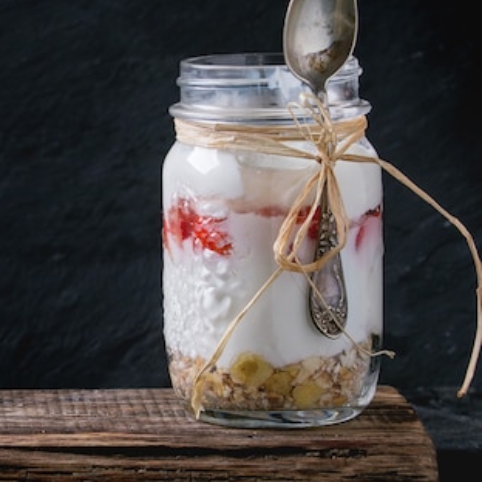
End to end, the jar rim spans about 7 cm.
The object referred to as the glass mason jar at x=237, y=249 is roughly 14 cm long.
A gripper closing on the glass mason jar at x=237, y=249 needs an opening of about 8 cm.
